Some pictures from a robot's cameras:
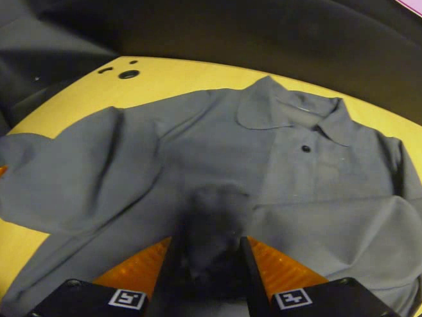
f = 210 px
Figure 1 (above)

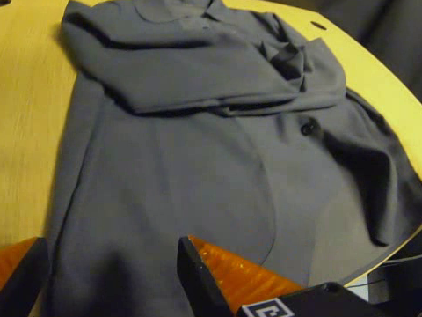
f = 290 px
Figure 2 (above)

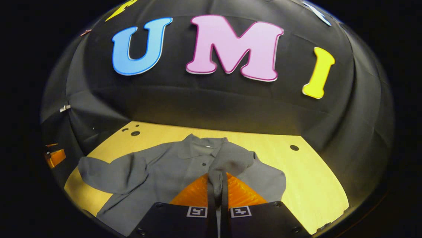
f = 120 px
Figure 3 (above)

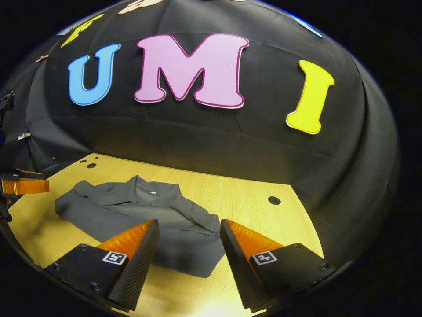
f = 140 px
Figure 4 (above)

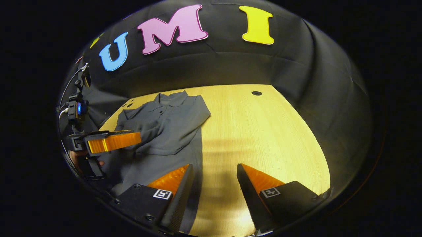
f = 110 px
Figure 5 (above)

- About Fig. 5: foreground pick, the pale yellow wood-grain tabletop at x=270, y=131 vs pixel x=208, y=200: pixel x=208, y=200
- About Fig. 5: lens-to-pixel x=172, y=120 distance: 32.7cm
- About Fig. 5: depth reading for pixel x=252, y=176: 9.9cm
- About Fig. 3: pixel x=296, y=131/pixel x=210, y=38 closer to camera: pixel x=210, y=38
